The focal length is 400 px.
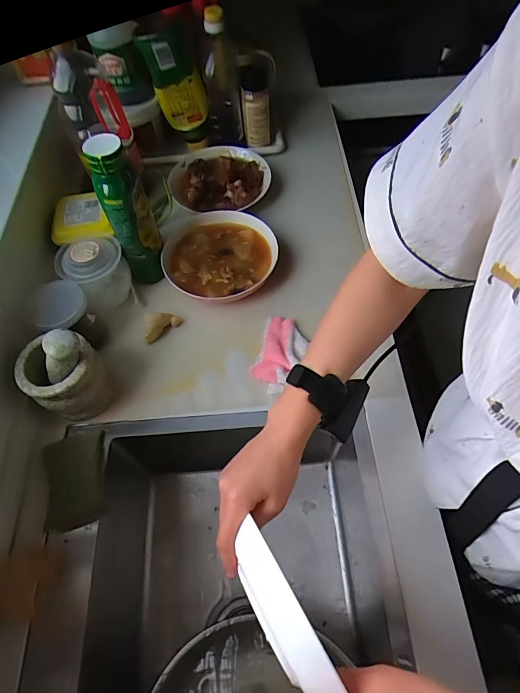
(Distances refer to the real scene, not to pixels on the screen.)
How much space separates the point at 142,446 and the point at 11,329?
26.1 centimetres

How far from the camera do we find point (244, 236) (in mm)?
751

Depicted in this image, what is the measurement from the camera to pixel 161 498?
2.582 feet

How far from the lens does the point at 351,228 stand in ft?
2.660

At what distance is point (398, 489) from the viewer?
0.531 meters

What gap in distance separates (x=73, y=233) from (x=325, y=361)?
501 millimetres

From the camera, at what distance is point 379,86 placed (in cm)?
106.7

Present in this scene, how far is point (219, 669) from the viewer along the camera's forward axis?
53.9 centimetres

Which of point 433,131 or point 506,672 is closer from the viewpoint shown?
point 433,131

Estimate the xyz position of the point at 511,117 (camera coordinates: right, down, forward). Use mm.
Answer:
(133, -121, 209)

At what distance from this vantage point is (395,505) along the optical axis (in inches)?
20.63

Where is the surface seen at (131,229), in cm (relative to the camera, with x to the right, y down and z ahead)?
(-19.9, -18.0, 61.4)

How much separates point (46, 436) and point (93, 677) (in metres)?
0.408

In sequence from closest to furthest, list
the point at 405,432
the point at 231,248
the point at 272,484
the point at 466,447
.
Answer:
the point at 272,484
the point at 466,447
the point at 405,432
the point at 231,248

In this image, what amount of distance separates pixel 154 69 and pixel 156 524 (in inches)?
34.08

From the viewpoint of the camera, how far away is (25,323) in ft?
1.958

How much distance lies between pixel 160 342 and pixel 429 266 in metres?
0.458

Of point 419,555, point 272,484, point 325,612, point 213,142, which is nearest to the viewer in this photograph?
point 272,484

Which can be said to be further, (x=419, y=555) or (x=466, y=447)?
(x=419, y=555)

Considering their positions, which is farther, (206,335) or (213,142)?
(213,142)

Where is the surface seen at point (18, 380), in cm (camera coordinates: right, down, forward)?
(-32.2, 4.6, 52.9)

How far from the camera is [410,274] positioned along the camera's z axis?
1.131ft

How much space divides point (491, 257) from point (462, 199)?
0.042 metres
